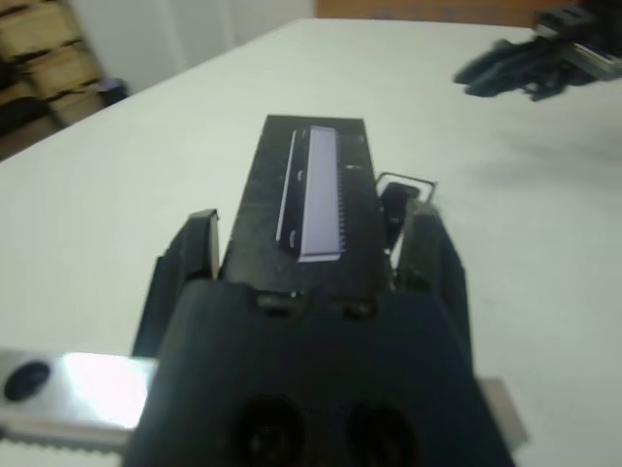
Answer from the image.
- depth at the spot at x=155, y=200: 309 millimeters
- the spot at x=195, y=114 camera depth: 452 millimeters
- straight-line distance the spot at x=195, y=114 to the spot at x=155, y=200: 210 millimeters
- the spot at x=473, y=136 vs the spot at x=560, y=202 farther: The spot at x=473, y=136
